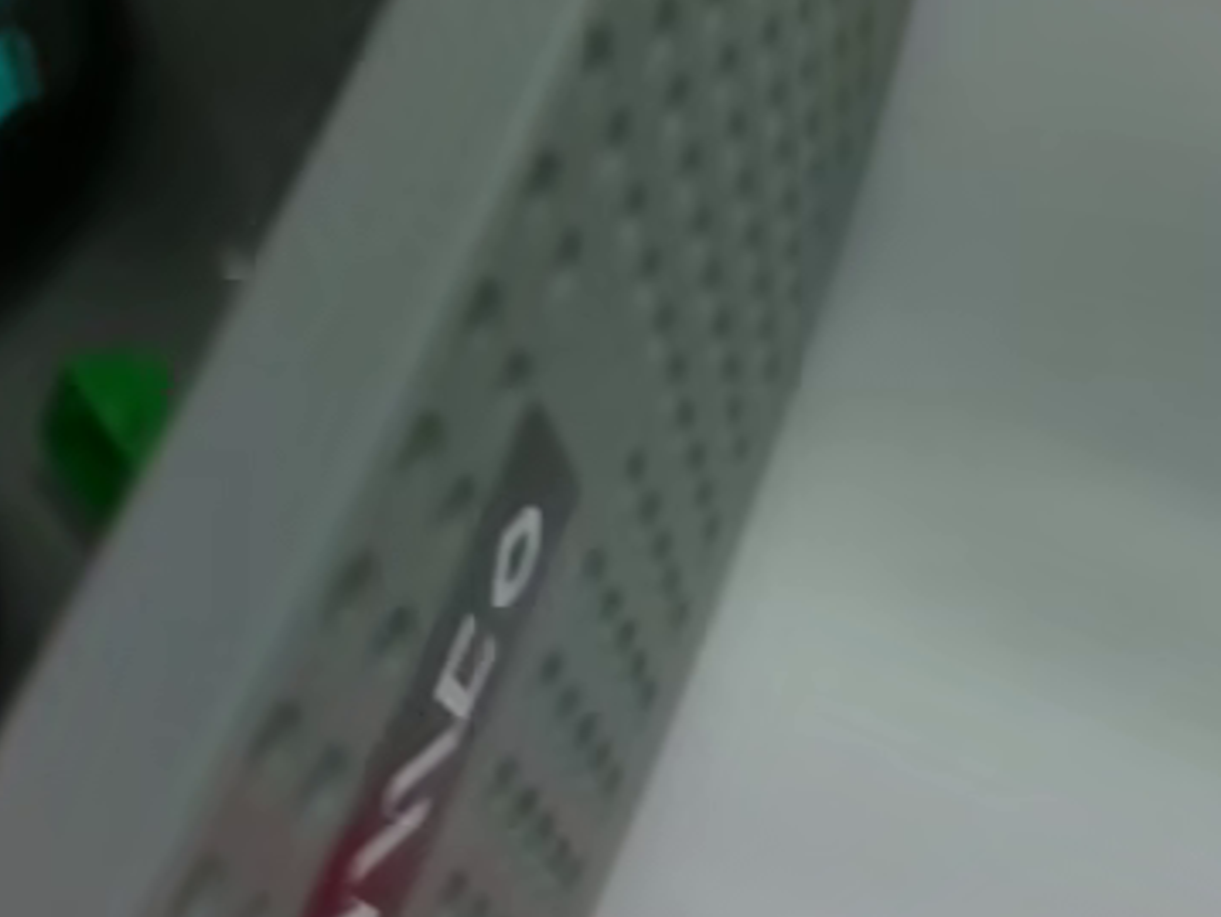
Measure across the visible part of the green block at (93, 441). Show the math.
Real size ~ 1.9 cm
Opposite edges: (69, 490), (136, 356)
Apparent size = sqrt((136 - 69)**2 + (490 - 356)**2) = 150 px
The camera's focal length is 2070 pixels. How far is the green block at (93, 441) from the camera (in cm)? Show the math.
Distance = focal length * real size / apparent size = 2070 * 1.9 / 150 = 26.2 cm
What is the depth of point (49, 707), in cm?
9.9
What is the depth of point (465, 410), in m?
0.13
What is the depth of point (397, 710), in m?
0.14
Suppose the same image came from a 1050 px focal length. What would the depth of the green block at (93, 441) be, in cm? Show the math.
Distance = focal length * real size / apparent size = 1050 * 1.9 / 150 = 13.3 cm
